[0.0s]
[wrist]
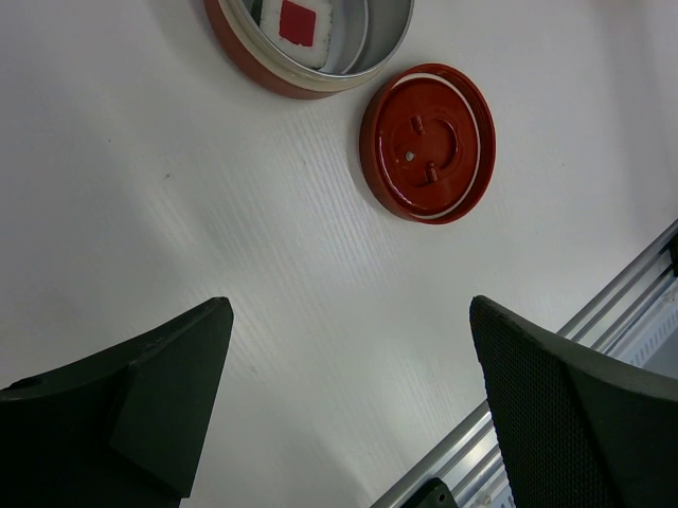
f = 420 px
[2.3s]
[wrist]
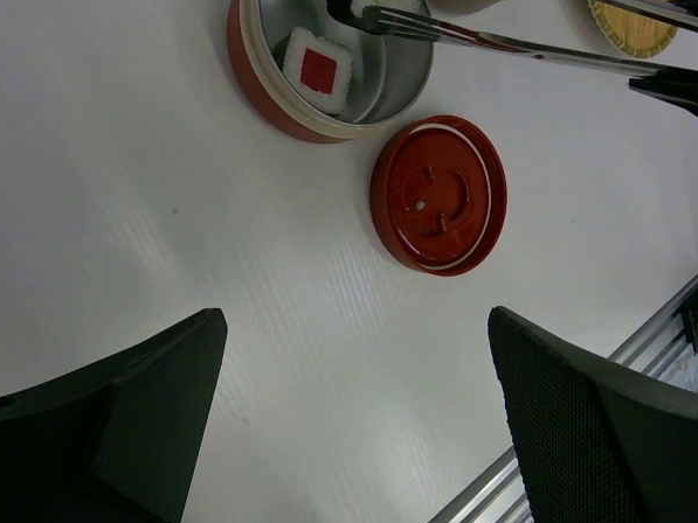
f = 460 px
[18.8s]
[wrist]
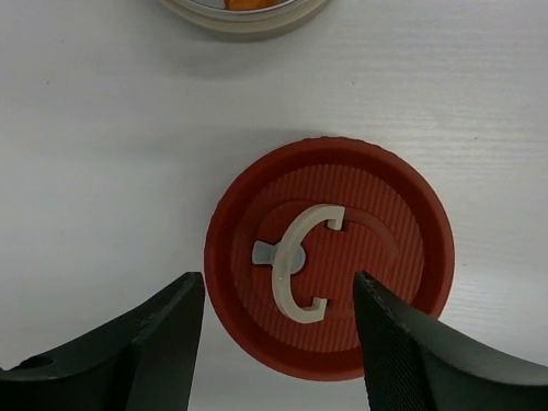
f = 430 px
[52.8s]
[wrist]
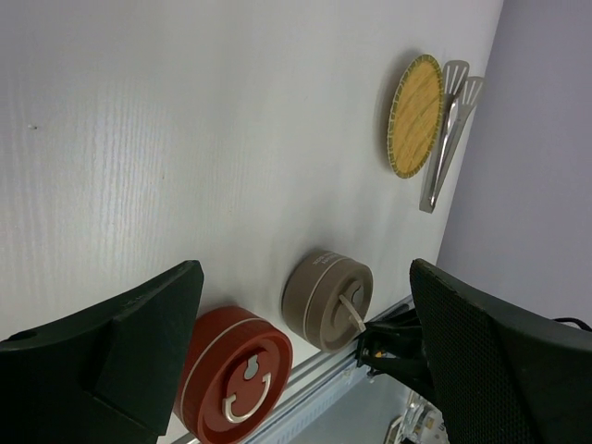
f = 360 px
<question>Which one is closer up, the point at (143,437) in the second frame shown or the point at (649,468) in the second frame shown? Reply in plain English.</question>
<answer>I'd say the point at (649,468) in the second frame shown.</answer>
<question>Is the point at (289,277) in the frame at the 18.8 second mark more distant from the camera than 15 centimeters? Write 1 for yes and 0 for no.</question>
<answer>1</answer>
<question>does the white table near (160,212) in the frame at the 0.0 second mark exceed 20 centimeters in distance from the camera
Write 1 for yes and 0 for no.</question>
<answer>1</answer>
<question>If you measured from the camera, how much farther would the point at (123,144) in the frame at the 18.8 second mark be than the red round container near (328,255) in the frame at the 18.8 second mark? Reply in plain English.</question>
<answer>Roughly 5.7 centimeters.</answer>
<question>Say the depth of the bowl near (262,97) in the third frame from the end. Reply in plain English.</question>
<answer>It's 25.1 centimeters away.</answer>
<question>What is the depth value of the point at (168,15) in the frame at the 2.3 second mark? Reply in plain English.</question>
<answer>Maybe 24.8 centimeters.</answer>
